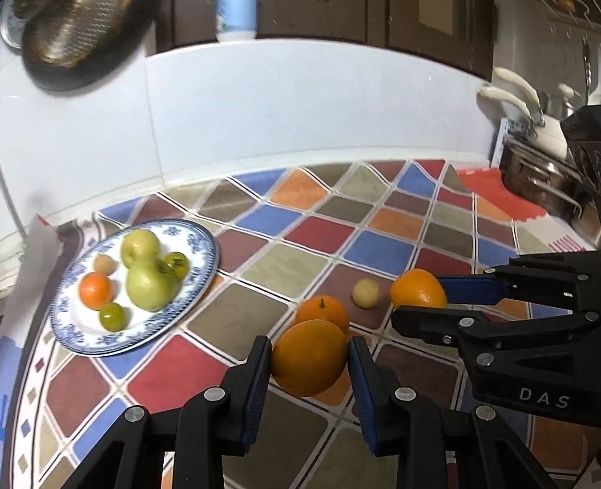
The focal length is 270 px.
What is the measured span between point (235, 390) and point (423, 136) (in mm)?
555

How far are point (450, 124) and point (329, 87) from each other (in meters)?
0.291

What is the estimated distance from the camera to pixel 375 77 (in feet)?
1.280

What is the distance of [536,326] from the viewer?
7.7 centimetres

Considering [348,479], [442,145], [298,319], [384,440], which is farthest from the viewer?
[442,145]

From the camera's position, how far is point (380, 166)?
450 millimetres

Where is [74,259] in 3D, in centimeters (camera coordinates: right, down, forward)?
(-33.8, 1.1, 30.6)

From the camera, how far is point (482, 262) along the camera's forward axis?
0.940 ft

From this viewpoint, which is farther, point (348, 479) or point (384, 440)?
point (348, 479)

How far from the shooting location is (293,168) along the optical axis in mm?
411

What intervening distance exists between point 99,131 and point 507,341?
1.586ft

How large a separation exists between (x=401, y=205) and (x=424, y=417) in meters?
0.380

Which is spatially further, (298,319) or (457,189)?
(457,189)

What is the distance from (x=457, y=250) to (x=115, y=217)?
19.00 inches

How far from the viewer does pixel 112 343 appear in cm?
18.5

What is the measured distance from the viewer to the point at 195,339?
8.13 inches

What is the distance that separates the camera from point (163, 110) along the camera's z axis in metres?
0.323

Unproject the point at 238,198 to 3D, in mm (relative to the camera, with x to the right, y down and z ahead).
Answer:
(-91, -69, 396)

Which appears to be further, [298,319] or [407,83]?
[407,83]

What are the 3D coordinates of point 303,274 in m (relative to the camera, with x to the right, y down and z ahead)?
(0.003, 0.030, 0.273)

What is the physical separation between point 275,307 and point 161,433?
0.596 ft

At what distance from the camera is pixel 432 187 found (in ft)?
1.522

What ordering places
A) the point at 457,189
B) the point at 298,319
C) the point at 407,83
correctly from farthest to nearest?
the point at 457,189, the point at 407,83, the point at 298,319
